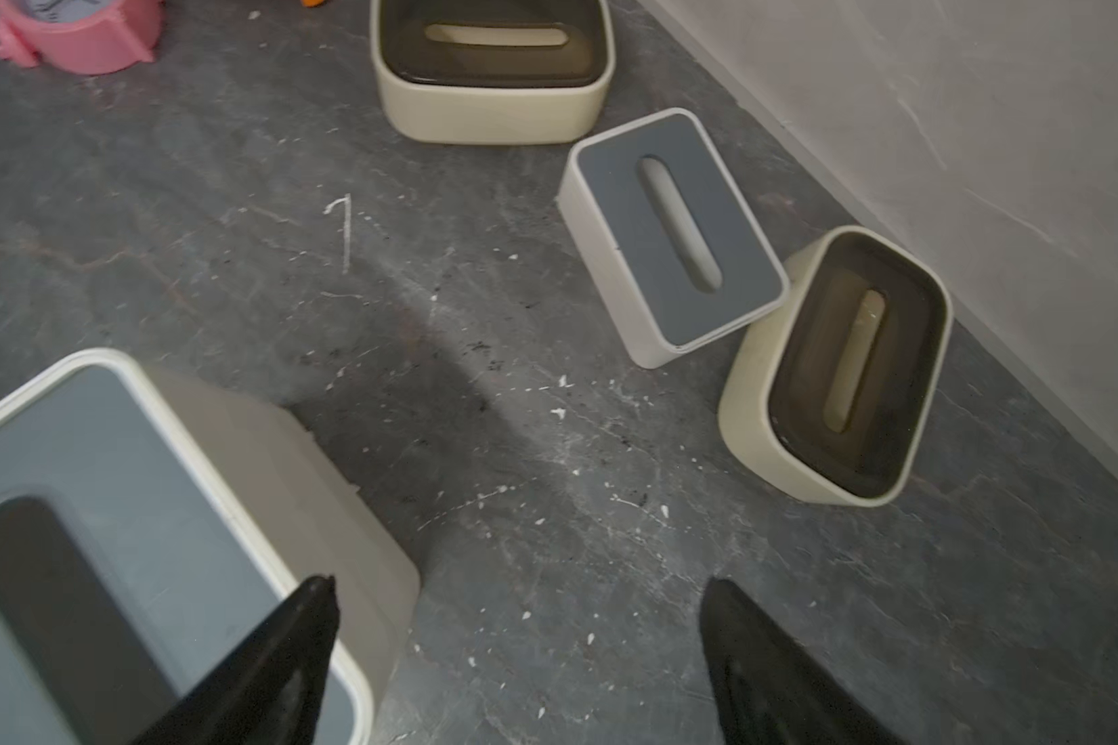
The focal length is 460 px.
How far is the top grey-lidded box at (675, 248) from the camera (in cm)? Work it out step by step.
True size: about 17.9 cm
Edge pixels: (617, 127), (718, 336)
Apparent size = sqrt((718 - 617)^2 + (336 - 127)^2) = 232 px
Distance = focal length * true size / apparent size = 460 * 17.9 / 232 = 35.5 cm
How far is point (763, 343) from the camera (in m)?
0.36
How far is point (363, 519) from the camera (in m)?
0.31
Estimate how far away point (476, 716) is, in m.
0.32
